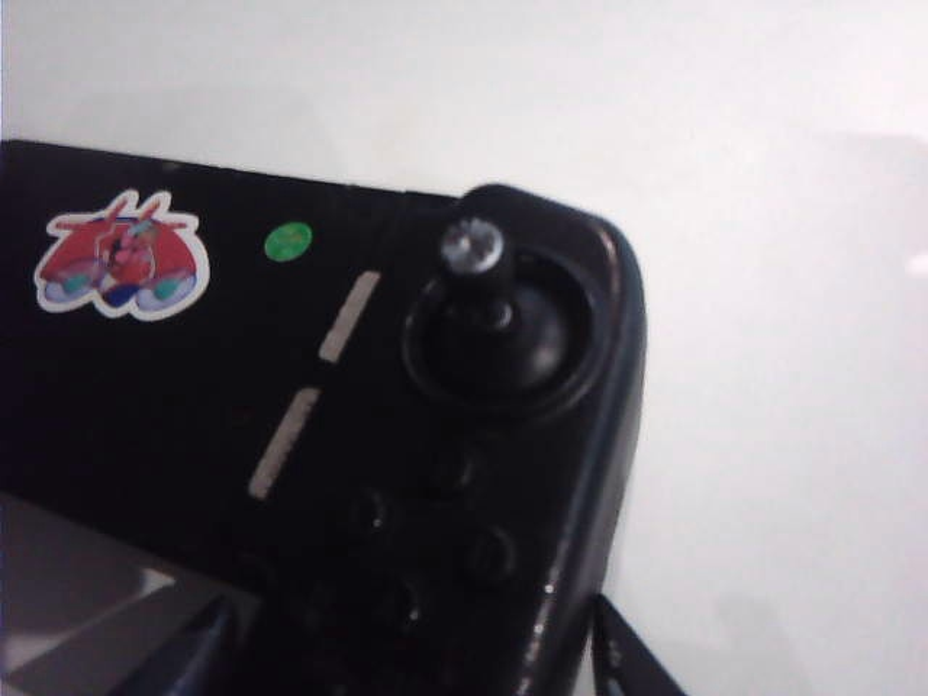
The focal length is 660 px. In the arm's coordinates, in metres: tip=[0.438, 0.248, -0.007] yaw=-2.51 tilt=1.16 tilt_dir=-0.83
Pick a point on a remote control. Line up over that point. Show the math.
Remote control: at (290, 435)
Spot straight below the gripper: (410, 602)
Offset right in the picture ≈ -0.019 m
Offset up in the picture ≈ 0.024 m
Picture right, in the arm's axes = (cos(yaw), sin(yaw)) = (cos(-2.51), sin(-2.51)) = (-0.807, -0.590)
Picture up, in the arm's axes = (-sin(yaw), cos(yaw)) = (0.590, -0.807)
Move = offset right × picture right + offset up × picture up = -0.019 × (-0.807, -0.590) + 0.024 × (0.590, -0.807) = (0.029, -0.008) m
New position = tip + move = (0.438, 0.248) + (0.029, -0.008) = (0.467, 0.240) m
Length of the move = √(0.029² + (-0.008)²) = 0.030 m
Lined up already (within 0.02 m)? 0.030 ≥ 0.02, so no
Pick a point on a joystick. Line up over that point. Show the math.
Joystick: at (473, 250)
Spot straight below the gripper: (410, 602)
Offset right in the picture ≈ 0.018 m
Offset up in the picture ≈ 0.033 m
Picture right, in the arm's axes = (cos(yaw), sin(yaw)) = (cos(-2.51), sin(-2.51)) = (-0.807, -0.590)
Picture up, in the arm's axes = (-sin(yaw), cos(yaw)) = (0.590, -0.807)
Move = offset right × picture right + offset up × picture up = 0.018 × (-0.807, -0.590) + 0.033 × (0.590, -0.807) = (0.005, -0.037) m
New position = tip + move = (0.438, 0.248) + (0.005, -0.037) = (0.443, 0.211) m
Length of the move = √(0.005² + (-0.037)²) = 0.037 m
Lined up already (within 0.02 m)? 0.037 ≥ 0.02, so no
